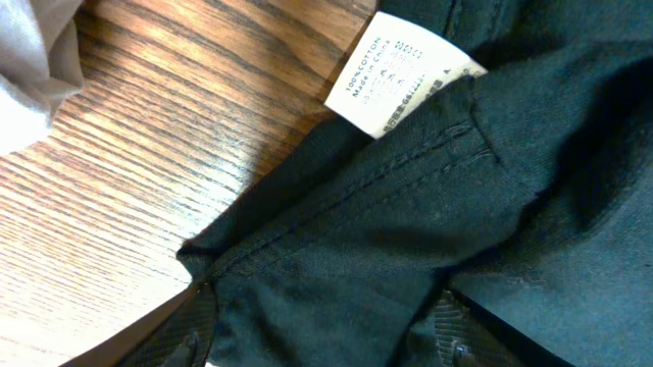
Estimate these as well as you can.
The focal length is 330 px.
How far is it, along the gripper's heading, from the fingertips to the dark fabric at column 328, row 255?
1.5 cm

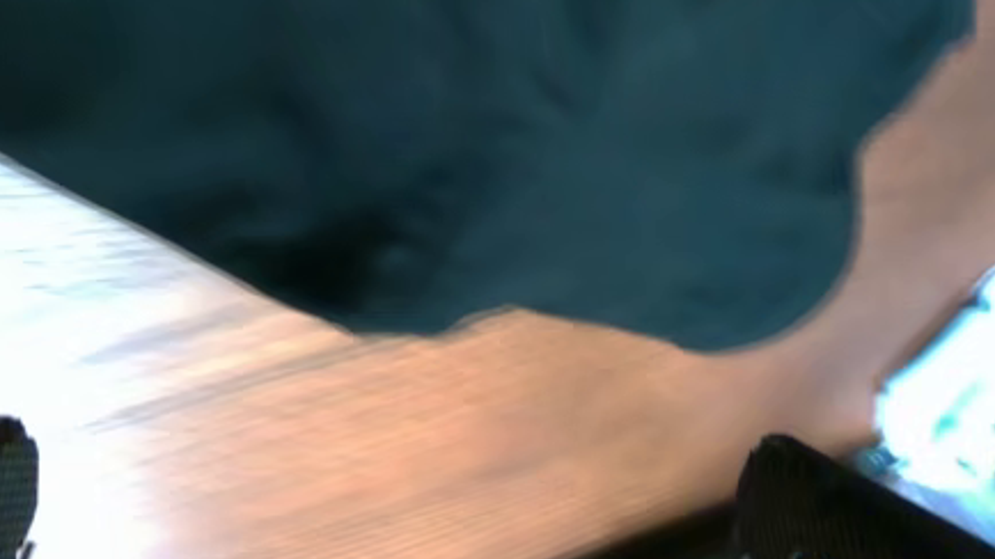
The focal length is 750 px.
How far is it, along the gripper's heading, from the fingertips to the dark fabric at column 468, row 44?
9.0 cm

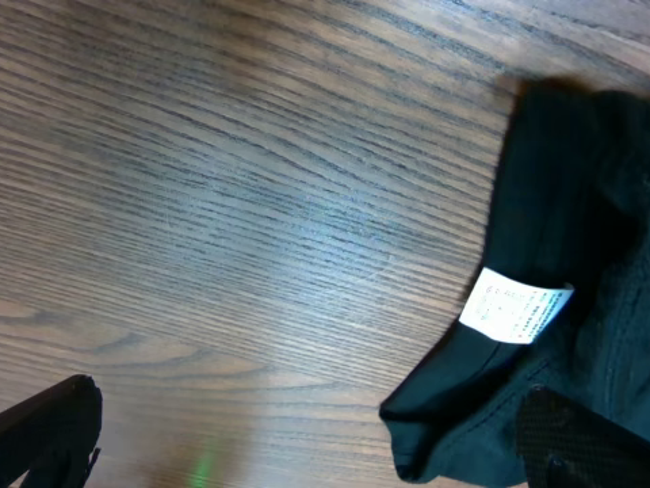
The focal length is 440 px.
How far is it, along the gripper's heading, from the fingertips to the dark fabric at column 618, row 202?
5.9 cm

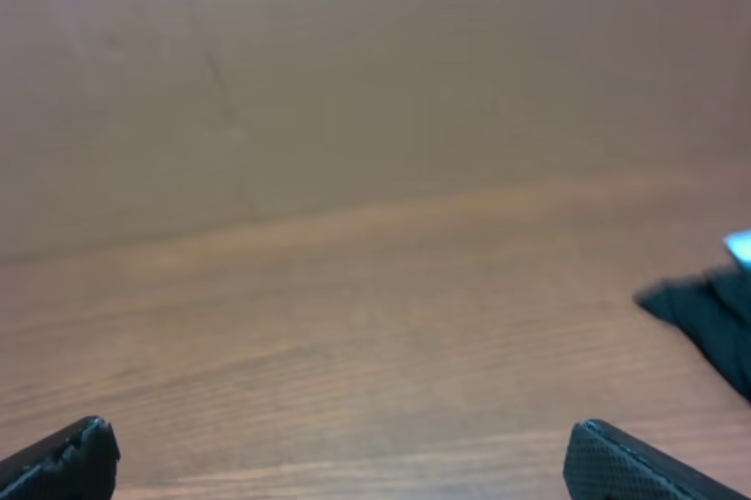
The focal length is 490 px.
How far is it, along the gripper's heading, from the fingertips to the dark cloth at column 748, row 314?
24.1 cm

